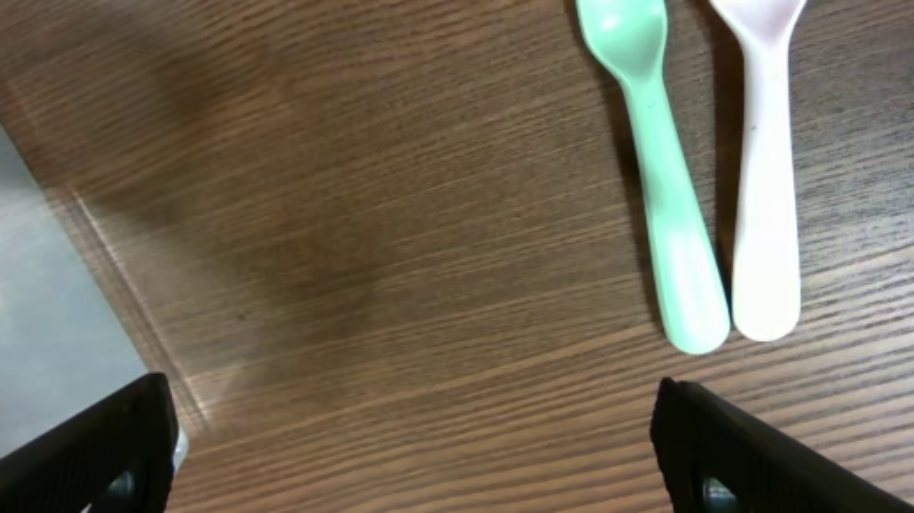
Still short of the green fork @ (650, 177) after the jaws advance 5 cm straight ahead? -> Yep.
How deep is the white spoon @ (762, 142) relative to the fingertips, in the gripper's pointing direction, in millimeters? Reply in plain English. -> To be level with the white spoon @ (762, 142), the gripper must still advance 98 mm.
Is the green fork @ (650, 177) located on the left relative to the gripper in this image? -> Nope.
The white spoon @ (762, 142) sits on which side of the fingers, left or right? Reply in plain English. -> In the photo, the white spoon @ (762, 142) is found to the right of the gripper.
